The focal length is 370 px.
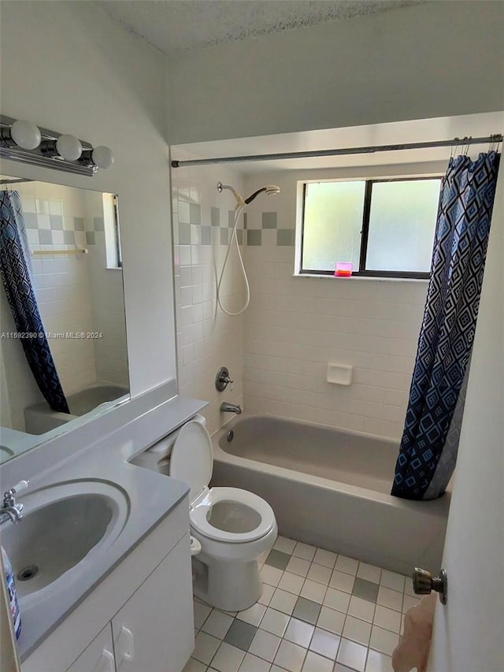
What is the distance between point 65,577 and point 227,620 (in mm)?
1108

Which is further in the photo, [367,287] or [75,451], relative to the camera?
[367,287]

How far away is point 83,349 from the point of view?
5.15ft

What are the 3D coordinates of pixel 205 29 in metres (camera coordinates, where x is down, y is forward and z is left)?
(-1.27, 1.55, 0.19)

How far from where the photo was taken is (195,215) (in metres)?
2.19

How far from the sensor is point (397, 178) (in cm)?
244

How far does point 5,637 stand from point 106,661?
0.79m

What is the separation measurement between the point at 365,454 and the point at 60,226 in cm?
240

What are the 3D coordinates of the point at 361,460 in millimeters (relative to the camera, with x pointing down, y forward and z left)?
(910, 2742, -803)

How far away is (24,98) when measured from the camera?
121 centimetres

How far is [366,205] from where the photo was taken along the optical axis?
259 centimetres

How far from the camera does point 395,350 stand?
255 centimetres

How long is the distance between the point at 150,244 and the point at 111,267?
0.90ft

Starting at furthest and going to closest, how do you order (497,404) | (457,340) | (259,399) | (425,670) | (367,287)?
(259,399), (367,287), (457,340), (425,670), (497,404)

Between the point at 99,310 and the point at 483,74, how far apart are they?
1730mm

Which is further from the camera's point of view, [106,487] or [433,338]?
[433,338]

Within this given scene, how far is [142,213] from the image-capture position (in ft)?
5.80

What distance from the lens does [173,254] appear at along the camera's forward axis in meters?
2.02

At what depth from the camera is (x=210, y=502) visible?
194 centimetres

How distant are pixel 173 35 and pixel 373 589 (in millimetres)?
2781

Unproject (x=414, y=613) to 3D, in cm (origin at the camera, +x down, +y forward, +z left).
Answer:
(87, 117, -51)

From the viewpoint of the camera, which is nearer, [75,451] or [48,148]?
[48,148]

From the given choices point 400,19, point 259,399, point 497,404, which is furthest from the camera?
point 259,399
